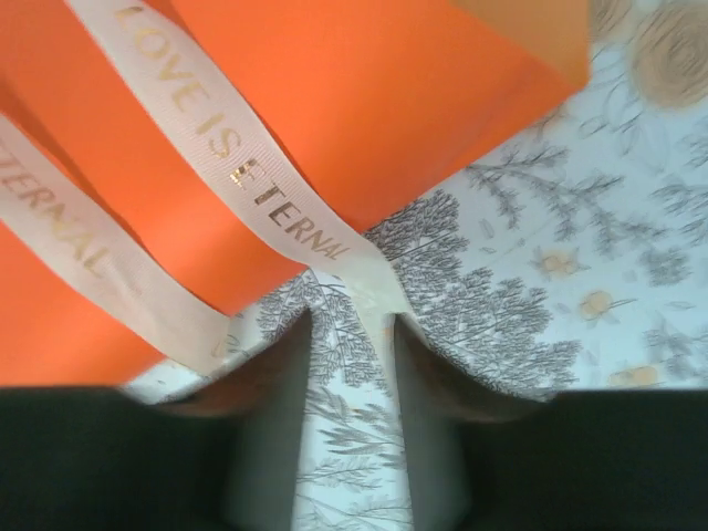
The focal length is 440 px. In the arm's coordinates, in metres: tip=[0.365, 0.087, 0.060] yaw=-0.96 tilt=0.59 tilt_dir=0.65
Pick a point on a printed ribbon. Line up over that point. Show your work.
Printed ribbon: pixel (173, 77)
Where the gripper would land: (355, 280)
Error right in the image: about -0.051 m
Error up in the image: about 0.076 m
Image right, in the arm's axes = (cos(yaw), sin(yaw)) = (cos(-0.96), sin(-0.96)) = (0.574, -0.819)
Image up, in the arm's axes = (-sin(yaw), cos(yaw)) = (0.819, 0.574)
Move = error right * image right + error up * image up = -0.051 * (0.574, -0.819) + 0.076 * (0.819, 0.574) = (0.033, 0.085) m
Goal = tip + move = (0.365, 0.087) + (0.033, 0.085) = (0.398, 0.172) m
Distance to move = sqrt(0.033^2 + 0.085^2) = 0.091 m
Lined up before moving (within 0.02 m)? 0.091 >= 0.02, so no
